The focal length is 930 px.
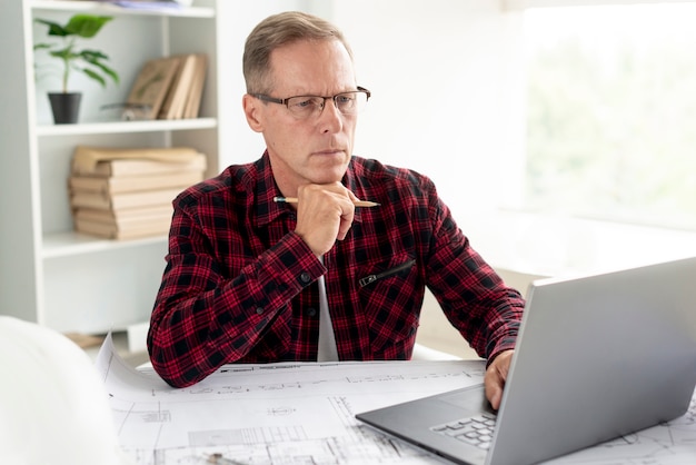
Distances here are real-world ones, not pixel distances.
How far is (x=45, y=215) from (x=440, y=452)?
212 cm

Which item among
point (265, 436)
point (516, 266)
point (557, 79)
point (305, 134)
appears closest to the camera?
point (265, 436)

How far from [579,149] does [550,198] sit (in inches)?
37.5

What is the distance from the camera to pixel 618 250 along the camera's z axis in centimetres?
270

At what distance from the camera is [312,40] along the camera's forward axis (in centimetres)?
171

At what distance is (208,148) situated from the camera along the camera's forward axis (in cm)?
307

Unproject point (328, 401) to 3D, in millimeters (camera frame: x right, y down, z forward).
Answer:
(-28, 245, 1347)

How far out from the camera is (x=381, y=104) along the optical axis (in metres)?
3.01

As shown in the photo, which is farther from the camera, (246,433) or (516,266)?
(516,266)

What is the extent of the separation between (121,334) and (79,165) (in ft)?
1.98

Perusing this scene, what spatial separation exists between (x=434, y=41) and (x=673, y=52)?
1.05 meters

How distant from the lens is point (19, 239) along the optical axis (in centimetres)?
265

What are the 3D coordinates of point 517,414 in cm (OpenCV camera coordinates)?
(19, 20, 104)

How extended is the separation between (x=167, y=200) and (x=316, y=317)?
4.32 feet

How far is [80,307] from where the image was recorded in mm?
3070

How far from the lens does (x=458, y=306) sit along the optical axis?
71.2 inches

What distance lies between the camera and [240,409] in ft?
4.30

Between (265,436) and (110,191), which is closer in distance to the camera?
(265,436)

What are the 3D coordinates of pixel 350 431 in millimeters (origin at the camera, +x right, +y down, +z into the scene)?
(4, 262, 1222)

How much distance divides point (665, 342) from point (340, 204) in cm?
59

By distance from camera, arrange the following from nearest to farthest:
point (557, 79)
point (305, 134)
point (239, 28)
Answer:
point (305, 134) → point (239, 28) → point (557, 79)

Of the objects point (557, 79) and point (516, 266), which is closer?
point (516, 266)

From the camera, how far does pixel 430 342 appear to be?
246 centimetres
